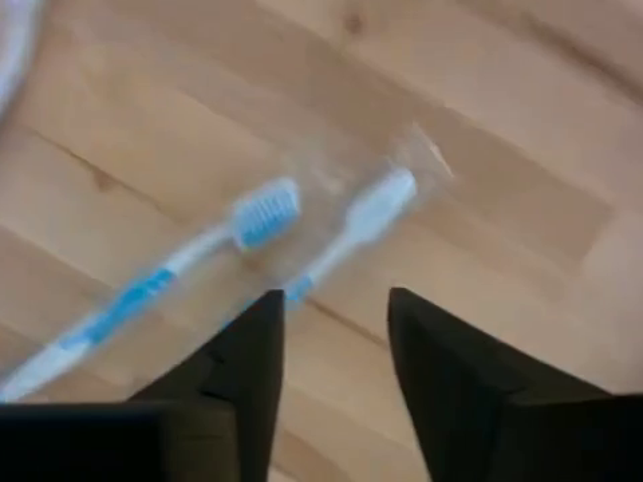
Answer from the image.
Camera distance of the surface at column 54, row 38? In mm, please. No need to be exact.

178 mm

the depth at the surface at column 161, row 189? In mm, please. No need to be exact.

196 mm

Would the surface at column 489, row 226 be more than 500 mm from the camera in this shot? Yes or no?

no

the depth at the surface at column 102, row 147? In mm, please. No need to be exact.

191 mm

Is the surface at column 355, row 51 nearer to the camera than the surface at column 105, row 356, or the other way round?

the surface at column 355, row 51

